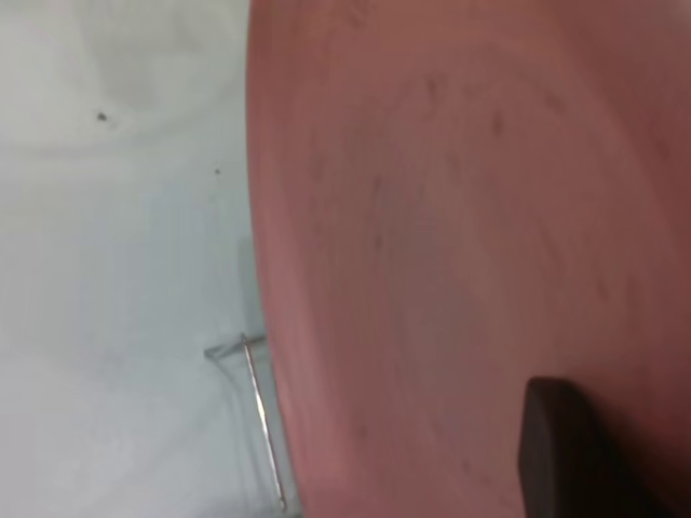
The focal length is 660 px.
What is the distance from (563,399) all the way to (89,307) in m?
0.262

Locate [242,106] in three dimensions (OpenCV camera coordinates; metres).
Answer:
(-0.056, -0.090, 0.376)

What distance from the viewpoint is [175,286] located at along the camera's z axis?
1.095 feet

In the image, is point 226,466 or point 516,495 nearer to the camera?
point 516,495

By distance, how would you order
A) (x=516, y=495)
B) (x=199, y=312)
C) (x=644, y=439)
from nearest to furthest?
1. (x=644, y=439)
2. (x=516, y=495)
3. (x=199, y=312)

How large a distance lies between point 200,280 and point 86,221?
0.208 feet

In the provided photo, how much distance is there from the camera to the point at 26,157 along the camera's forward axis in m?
0.337

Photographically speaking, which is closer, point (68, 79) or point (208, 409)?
point (208, 409)

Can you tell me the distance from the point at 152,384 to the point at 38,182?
11.8 cm

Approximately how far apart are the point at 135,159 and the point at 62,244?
59 mm

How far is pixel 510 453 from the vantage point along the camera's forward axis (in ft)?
0.528

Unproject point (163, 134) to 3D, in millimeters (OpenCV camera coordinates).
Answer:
(-96, -71, 359)

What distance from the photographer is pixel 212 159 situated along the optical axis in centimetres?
36.1

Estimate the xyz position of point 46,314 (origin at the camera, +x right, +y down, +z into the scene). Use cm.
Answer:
(-13.9, 2.4, 31.5)

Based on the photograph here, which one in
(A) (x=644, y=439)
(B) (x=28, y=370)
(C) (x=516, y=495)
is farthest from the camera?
(B) (x=28, y=370)

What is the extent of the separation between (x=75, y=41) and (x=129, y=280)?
0.141 metres

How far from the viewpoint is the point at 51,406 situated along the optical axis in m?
0.303

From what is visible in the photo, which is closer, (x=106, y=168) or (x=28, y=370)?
(x=28, y=370)

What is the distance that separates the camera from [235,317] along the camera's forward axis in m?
0.336

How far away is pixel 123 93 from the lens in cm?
36.1

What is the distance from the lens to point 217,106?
0.372 meters

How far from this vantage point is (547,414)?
0.109m

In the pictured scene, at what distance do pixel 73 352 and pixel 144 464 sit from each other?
0.205 feet
